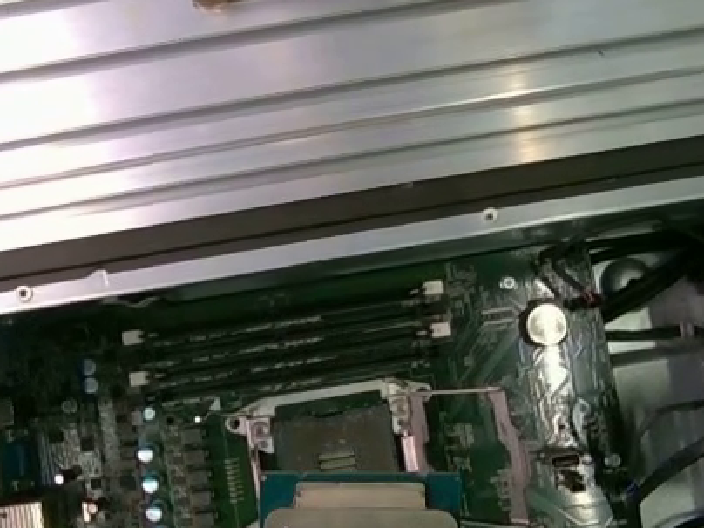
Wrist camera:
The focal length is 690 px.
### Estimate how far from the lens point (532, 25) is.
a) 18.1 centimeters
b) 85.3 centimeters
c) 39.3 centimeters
c

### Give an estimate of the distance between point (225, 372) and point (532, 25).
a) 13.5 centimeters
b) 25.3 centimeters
b

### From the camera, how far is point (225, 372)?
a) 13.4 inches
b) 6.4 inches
a

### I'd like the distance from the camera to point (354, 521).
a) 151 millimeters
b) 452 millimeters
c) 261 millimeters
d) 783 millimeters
a

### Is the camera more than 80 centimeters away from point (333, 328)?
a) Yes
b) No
b

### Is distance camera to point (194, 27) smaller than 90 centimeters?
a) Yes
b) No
a

